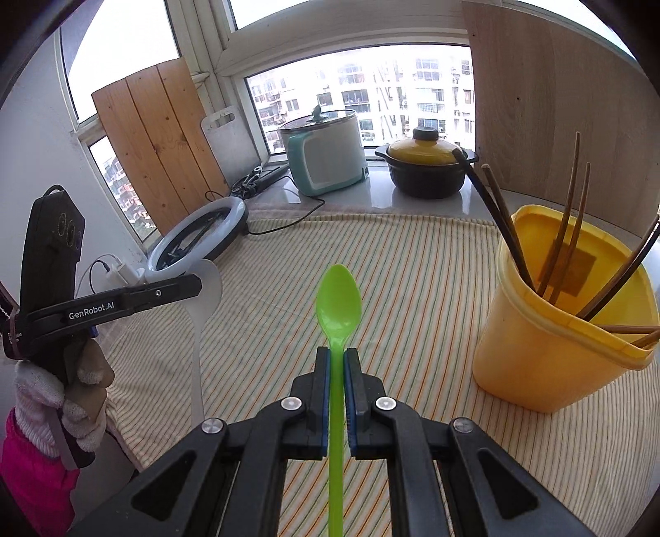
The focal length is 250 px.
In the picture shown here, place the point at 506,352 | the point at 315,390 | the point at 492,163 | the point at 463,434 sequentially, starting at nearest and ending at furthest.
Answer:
the point at 463,434 → the point at 315,390 → the point at 506,352 → the point at 492,163

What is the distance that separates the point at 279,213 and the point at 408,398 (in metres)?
0.41

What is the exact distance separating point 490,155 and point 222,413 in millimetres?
611

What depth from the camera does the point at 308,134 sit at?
39.9 centimetres

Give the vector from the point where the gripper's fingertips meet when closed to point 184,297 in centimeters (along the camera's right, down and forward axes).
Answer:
(-11.6, -2.9, 4.5)

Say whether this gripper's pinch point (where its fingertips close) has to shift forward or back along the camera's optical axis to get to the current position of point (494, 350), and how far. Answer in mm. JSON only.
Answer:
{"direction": "forward", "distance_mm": 26}

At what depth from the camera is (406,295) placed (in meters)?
0.29

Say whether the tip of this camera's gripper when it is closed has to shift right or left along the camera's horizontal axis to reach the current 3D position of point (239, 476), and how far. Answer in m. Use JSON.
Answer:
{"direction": "left", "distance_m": 0.024}

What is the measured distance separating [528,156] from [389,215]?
1.095ft

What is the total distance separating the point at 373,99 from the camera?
49.2cm

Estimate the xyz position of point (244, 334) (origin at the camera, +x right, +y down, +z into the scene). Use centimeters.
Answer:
(-10.9, 5.8, 29.8)

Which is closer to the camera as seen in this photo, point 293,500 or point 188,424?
point 293,500

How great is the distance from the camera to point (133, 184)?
15.47 inches

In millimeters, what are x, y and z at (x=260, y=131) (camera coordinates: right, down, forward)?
(-223, -480, 657)

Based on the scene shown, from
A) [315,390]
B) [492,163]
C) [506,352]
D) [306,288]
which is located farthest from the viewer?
[492,163]

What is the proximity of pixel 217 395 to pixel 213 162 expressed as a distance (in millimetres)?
591

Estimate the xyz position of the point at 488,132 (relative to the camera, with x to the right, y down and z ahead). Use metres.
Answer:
(0.303, -0.301, 0.356)

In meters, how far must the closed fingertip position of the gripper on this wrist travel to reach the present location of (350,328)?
0.02

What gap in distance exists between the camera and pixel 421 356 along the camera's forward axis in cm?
23.7

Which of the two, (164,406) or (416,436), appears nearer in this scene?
(416,436)

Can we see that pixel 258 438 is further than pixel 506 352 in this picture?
No

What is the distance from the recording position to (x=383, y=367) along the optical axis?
238 millimetres

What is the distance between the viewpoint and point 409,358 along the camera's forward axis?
0.24 meters

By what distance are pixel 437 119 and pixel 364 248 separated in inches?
16.13

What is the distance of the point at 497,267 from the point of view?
0.13 meters

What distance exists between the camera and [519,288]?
0.11 meters

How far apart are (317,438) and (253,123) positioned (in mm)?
811
